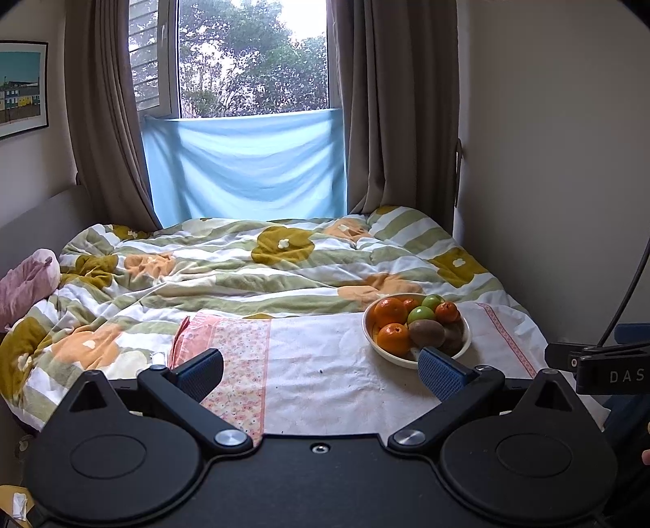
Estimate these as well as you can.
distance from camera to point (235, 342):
21 in
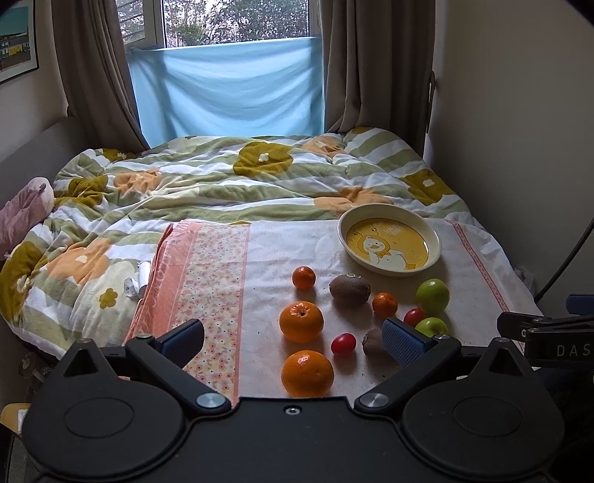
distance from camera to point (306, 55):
51 in
